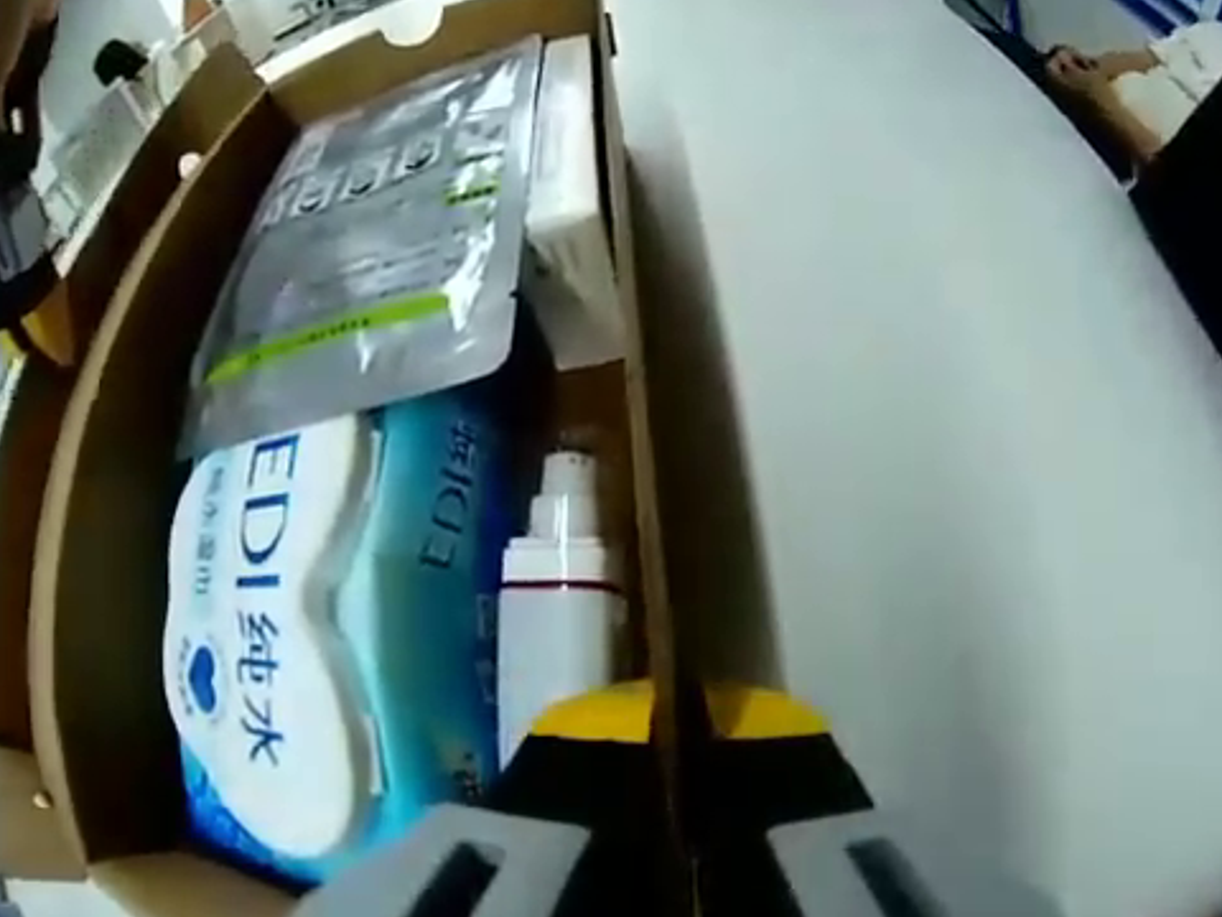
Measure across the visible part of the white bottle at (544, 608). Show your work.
True size: about 3.0 cm
Edge pixels: (499, 607), (624, 611)
Size in pixels = sqrt((624 - 499)^2 + (611 - 607)^2) = 125 px
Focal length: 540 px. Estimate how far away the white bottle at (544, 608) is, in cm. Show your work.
Distance from the camera = focal length * true size / size in pixels = 540 * 3.0 / 125 = 13.0 cm
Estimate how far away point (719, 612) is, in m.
0.150
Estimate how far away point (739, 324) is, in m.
0.190
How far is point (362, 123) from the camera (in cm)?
15.9
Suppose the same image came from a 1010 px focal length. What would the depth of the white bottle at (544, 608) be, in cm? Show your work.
Distance from the camera = focal length * true size / size in pixels = 1010 * 3.0 / 125 = 24.2 cm
